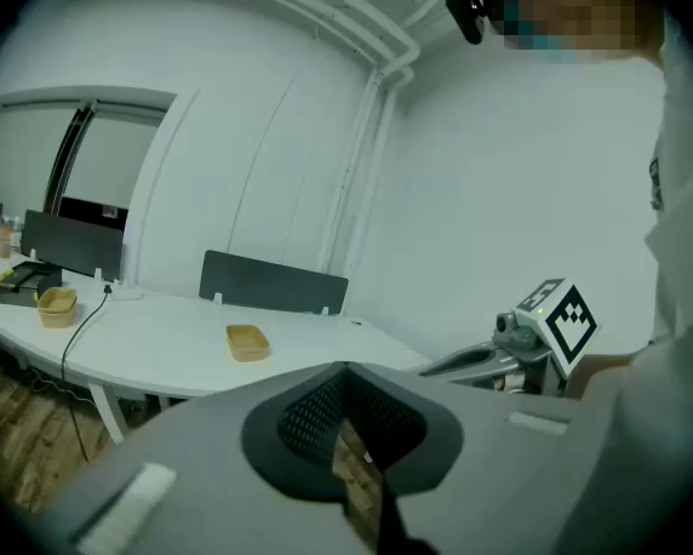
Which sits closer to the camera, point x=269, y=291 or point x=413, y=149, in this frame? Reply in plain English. The closer one is point x=269, y=291.
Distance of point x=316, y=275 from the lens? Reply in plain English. Estimated at 103.4 centimeters.
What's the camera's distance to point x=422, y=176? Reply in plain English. Looks like 107.6 centimeters.
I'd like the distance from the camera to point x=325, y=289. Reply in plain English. Its depth is about 108.0 centimeters.
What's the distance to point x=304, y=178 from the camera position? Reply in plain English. 101.6 centimeters, roughly.
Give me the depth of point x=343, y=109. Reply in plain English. Estimated at 104.9 centimeters.
